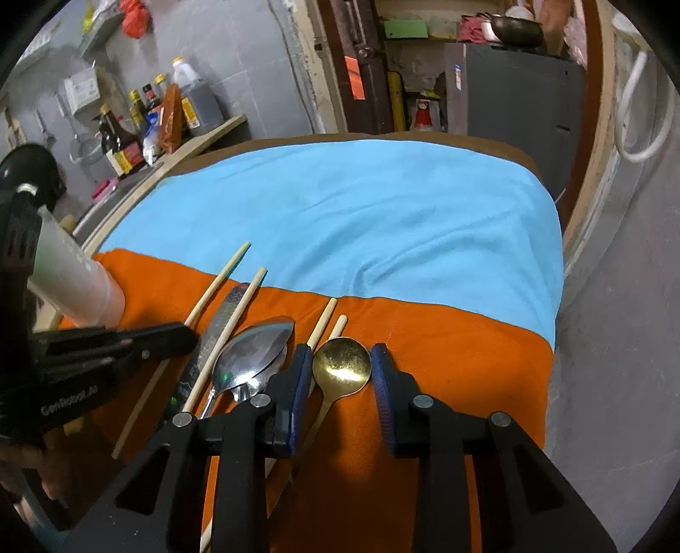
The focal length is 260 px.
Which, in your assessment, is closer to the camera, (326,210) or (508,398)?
(508,398)

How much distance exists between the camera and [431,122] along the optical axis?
120.0 cm

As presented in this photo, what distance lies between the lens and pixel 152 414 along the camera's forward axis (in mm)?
119

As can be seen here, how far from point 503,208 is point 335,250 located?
11.9cm

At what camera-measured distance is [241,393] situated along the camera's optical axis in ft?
0.376

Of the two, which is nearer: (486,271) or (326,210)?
(486,271)

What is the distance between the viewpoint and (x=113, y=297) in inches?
7.03

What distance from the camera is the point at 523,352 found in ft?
0.346

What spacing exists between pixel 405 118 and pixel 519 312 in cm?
164.9

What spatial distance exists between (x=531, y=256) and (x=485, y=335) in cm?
6.4

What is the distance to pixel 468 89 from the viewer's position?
59.5 cm

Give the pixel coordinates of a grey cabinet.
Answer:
(519, 89)

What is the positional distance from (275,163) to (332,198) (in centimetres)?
8.3

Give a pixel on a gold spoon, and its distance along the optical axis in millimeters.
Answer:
(340,362), 118 millimeters

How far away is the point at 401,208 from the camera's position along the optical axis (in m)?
0.166

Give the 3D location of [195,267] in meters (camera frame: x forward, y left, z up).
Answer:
(0.190, 0.116, 0.014)

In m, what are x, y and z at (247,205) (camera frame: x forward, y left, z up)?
(0.209, 0.078, 0.068)

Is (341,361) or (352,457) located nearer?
(352,457)

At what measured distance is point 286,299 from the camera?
0.509 feet
